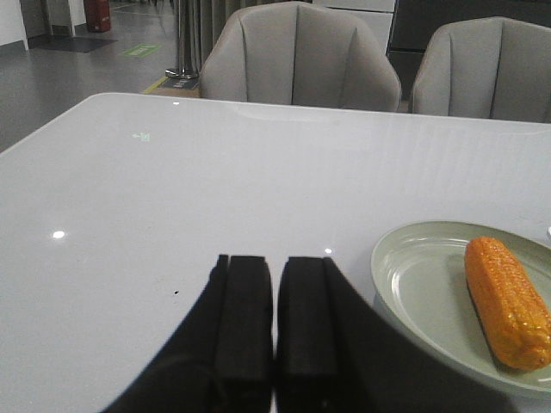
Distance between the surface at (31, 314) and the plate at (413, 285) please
Around 311 millimetres.
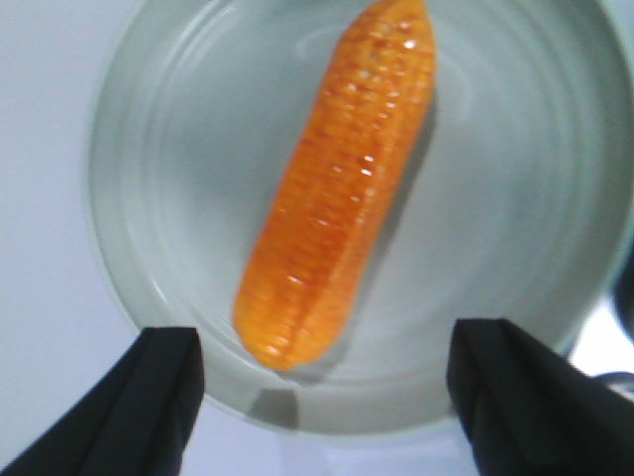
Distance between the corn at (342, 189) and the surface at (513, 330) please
Around 69 millimetres.
